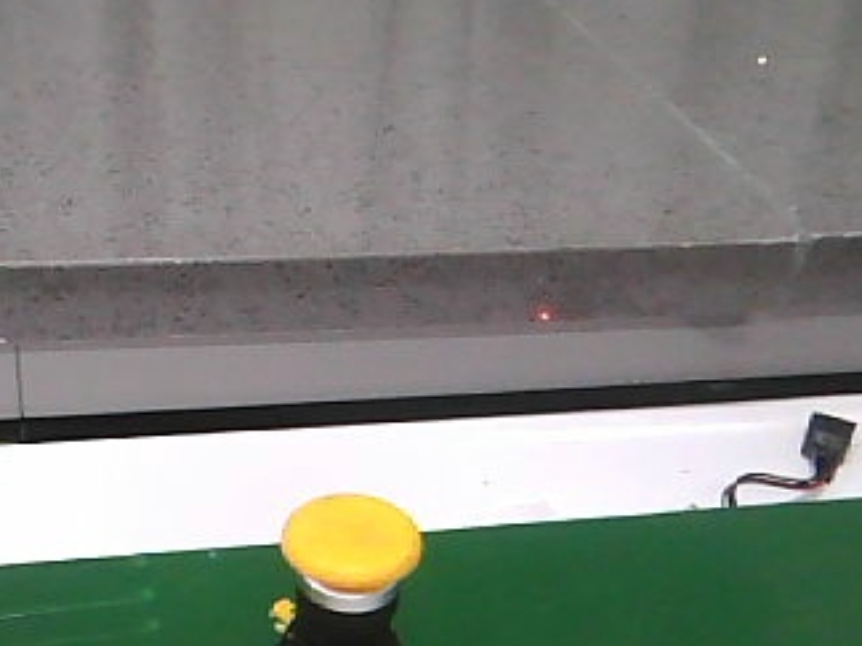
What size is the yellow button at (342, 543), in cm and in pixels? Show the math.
True size ≈ 3.7 cm
Opposite edges: (283, 543), (421, 543)
Size in pixels = 421 - 283 = 138 px
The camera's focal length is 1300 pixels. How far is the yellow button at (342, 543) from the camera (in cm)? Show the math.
Distance from the camera = focal length * true size / size in pixels = 1300 * 3.7 / 138 = 34.9 cm
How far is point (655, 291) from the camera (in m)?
0.628
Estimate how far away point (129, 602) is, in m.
0.435
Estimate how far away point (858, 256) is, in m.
0.633
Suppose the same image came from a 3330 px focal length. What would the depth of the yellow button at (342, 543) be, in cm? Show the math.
Distance from the camera = focal length * true size / size in pixels = 3330 * 3.7 / 138 = 89.3 cm
